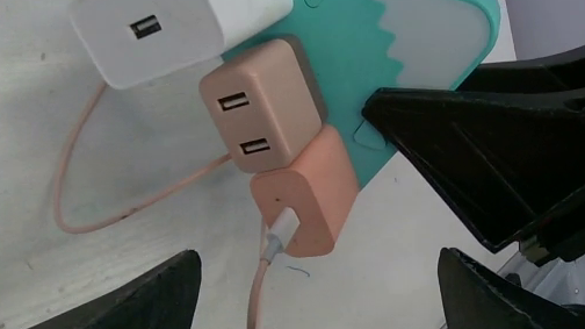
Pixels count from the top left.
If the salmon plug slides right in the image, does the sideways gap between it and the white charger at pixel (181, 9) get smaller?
No

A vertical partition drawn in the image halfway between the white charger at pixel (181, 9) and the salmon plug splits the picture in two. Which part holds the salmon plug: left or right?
Right

